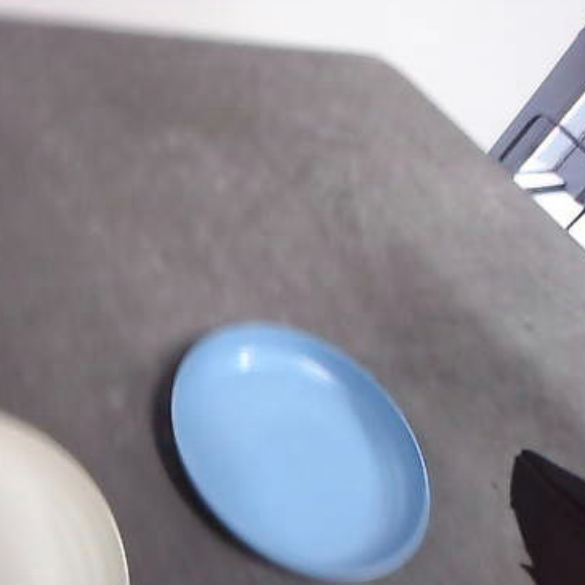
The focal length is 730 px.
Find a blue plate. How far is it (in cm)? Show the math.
Pixel: (300, 451)
Edges: (193, 346), (406, 559)
Size in pixels = sqrt((406 - 193)^2 + (559 - 346)^2) = 301 px
True size ≈ 20.1 cm
Distance = focal length * true size / size in pixels = 730 * 20.1 / 301 = 48.7 cm
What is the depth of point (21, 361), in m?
0.477
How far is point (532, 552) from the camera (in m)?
0.113
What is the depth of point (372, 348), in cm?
65.9
